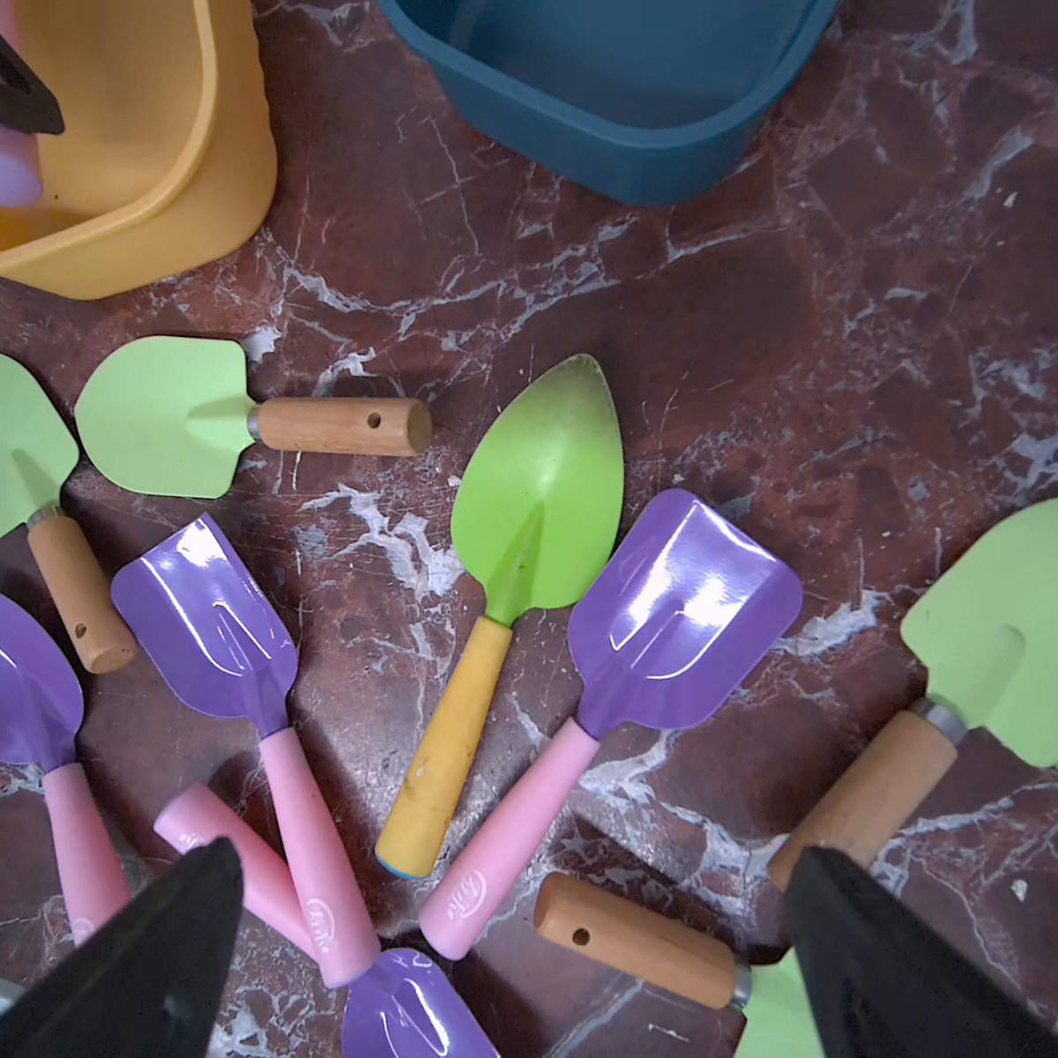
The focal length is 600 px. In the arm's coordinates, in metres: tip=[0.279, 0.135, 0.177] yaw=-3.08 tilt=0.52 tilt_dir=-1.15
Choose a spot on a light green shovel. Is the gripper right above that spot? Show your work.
Light green shovel: at (1043, 626)
Where the gripper would land: (589, 667)
Gap right in the image ≈ 0.174 m
Gap up in the image ≈ 0.020 m
Image right, in the arm's axes = (cos(yaw), sin(yaw)) = (cos(-3.08), sin(-3.08)) = (-0.998, -0.062)
Image up, in the arm's axes = (-sin(yaw), cos(yaw)) = (0.062, -0.998)
Move = gap right · image right + gap up · image up = 0.174 · (-0.998, -0.062) + 0.020 · (0.062, -0.998) = (-0.172, -0.031) m
Target = tip + move = (0.279, 0.135) + (-0.172, -0.031) = (0.107, 0.104) m
Length of the move = √((-0.172)² + (-0.031)²) = 0.175 m
Lined up (within 0.02 m)? 0.175 ≥ 0.02, so no
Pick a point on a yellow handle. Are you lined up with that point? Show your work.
Yellow handle: at (408, 846)
Where the gripper would land: (589, 667)
Gap right in the image ≈ -0.070 m
Gap up in the image ≈ -0.064 m
Image right, in the arm's axes = (cos(yaw), sin(yaw)) = (cos(-3.08), sin(-3.08)) = (-0.998, -0.062)
Image up, in the arm's axes = (-sin(yaw), cos(yaw)) = (0.062, -0.998)
Move = gap right · image right + gap up · image up = -0.070 · (-0.998, -0.062) + (-0.064) · (0.062, -0.998) = (0.066, 0.068) m
Target = tip + move = (0.279, 0.135) + (0.066, 0.068) = (0.345, 0.203) m
Length of the move = √(0.066² + 0.068²) = 0.095 m
Lined up (within 0.02 m)? 0.095 ≥ 0.02, so no
